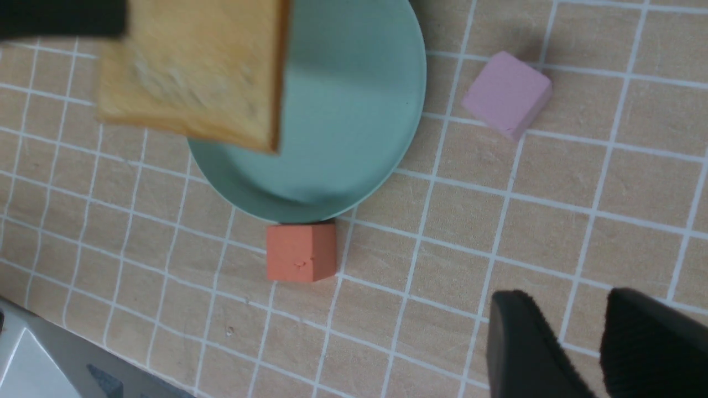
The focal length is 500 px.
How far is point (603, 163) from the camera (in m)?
0.288
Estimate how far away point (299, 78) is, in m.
0.358
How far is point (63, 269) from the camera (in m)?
0.439
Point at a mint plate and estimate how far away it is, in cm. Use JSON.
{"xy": [354, 110], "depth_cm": 34.2}
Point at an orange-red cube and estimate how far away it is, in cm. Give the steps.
Pixel: (301, 251)
Edge pixels: (266, 254), (337, 250)
Size in pixels = √((337 - 266)² + (254 - 250)²) = 71 px
Real size ≈ 4.8 cm
Distance from the camera = focal length · real size / size in pixels = 500 · 4.8 / 71 = 33.8 cm
